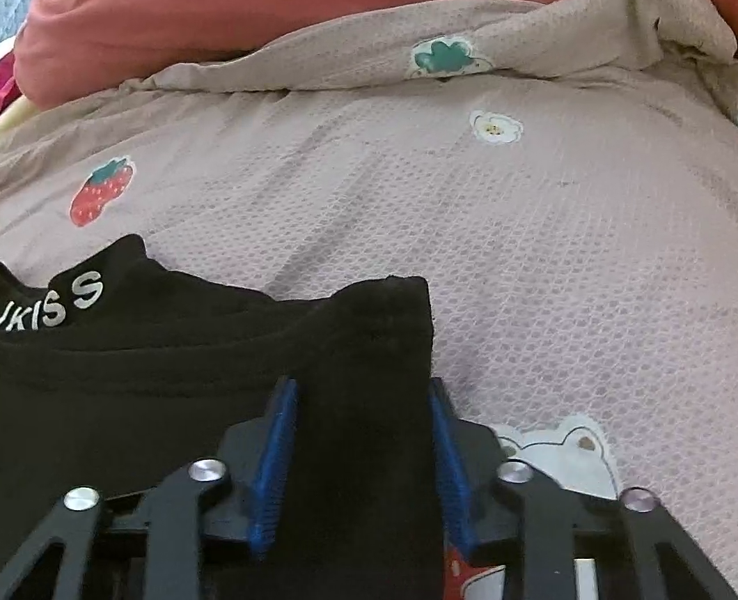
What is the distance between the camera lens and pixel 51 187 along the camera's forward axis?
0.919 ft

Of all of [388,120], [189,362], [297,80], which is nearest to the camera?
[189,362]

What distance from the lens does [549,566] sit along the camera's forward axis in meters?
0.05

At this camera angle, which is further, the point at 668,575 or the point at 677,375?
the point at 677,375

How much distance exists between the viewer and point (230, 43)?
0.936 feet

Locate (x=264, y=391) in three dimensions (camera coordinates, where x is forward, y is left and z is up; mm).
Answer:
(133, 34, -30)

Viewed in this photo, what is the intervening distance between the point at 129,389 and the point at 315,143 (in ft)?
0.55

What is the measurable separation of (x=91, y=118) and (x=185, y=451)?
1.265ft

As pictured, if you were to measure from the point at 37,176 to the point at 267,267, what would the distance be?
0.30 metres

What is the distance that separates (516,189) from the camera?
19.2cm

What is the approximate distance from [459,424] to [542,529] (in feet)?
0.12

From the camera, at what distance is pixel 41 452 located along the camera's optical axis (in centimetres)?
12.5

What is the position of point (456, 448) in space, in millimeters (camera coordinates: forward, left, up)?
(88, -19, -32)

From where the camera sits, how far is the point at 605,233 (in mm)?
167

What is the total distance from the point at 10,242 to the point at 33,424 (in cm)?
20.6

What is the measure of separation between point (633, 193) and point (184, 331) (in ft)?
0.71

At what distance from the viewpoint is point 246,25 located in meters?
0.27

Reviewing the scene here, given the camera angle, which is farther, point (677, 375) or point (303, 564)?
point (677, 375)

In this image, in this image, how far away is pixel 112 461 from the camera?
12.3cm

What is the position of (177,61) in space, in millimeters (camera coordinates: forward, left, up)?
(312, 171, 212)

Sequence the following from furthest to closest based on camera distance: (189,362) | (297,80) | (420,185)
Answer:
(297,80)
(420,185)
(189,362)

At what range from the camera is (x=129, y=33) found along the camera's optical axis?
0.921 ft

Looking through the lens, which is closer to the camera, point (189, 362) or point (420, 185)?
point (189, 362)
